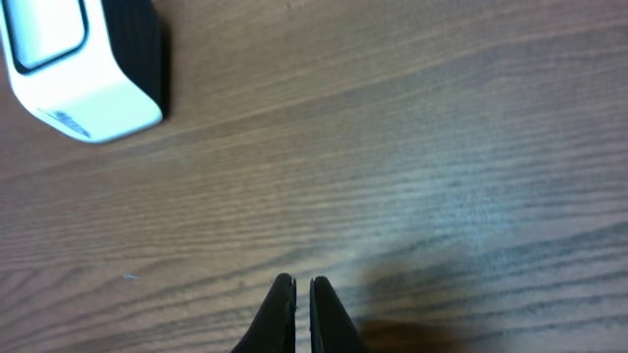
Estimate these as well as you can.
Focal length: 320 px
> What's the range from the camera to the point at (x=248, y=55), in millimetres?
about 236 mm
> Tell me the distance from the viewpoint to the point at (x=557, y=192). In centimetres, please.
about 14.8 cm
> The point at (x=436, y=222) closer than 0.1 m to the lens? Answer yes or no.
no
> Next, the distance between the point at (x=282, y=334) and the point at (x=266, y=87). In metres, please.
about 0.186 m
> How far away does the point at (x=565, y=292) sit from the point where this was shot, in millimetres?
about 137 mm
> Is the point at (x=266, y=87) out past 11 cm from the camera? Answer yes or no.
yes
